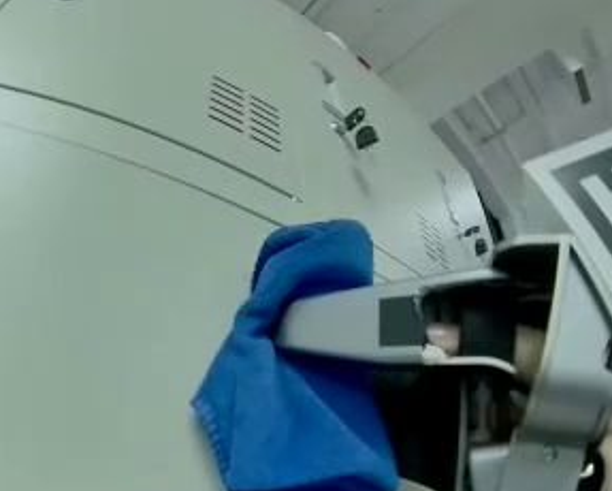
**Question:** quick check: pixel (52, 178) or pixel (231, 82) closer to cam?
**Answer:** Pixel (52, 178)

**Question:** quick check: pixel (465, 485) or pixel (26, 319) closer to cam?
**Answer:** Pixel (26, 319)

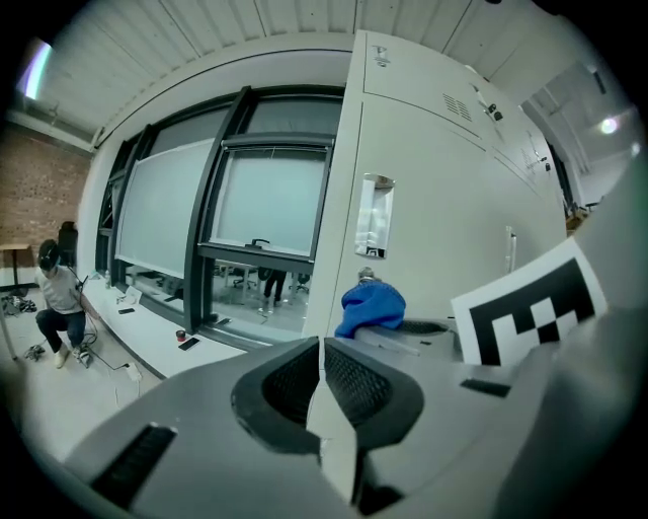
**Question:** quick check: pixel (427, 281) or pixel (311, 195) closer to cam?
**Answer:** Pixel (427, 281)

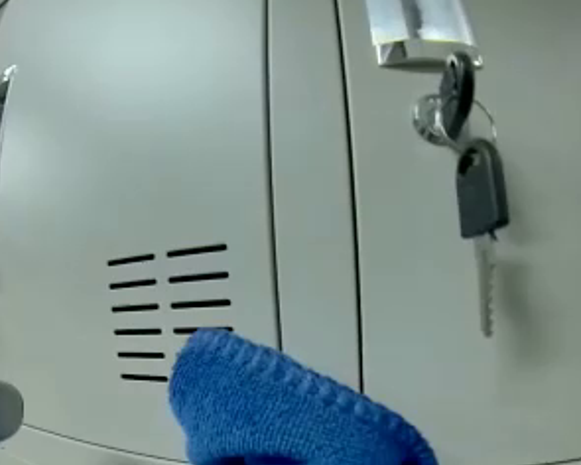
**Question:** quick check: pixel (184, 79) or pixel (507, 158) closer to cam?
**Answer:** Pixel (507, 158)

